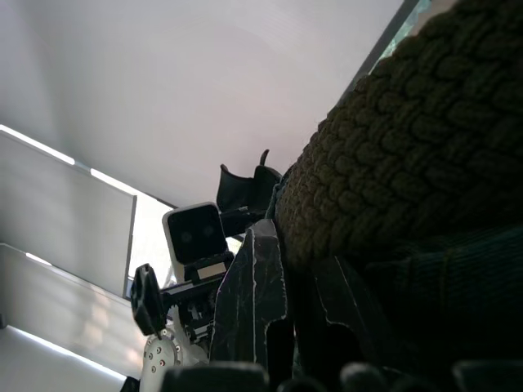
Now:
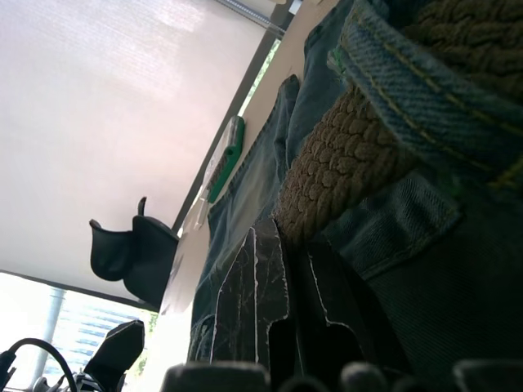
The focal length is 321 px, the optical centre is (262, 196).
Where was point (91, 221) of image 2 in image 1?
[222, 165]
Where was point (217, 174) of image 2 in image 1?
hidden
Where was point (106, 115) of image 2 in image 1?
[244, 71]
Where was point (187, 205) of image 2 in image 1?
hidden
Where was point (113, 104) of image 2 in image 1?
[251, 60]
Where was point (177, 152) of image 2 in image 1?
[302, 109]
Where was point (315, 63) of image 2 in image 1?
hidden
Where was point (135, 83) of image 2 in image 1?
[273, 42]
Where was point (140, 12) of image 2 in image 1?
out of view
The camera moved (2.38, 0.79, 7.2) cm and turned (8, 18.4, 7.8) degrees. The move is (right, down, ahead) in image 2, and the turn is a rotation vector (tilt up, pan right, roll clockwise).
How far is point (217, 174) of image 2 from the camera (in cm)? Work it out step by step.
In image 1: hidden, so can't triangulate
Estimated depth ≈ 61.3 cm
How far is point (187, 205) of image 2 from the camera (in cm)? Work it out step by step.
In image 1: hidden, so can't triangulate
Estimated depth ≈ 115.0 cm
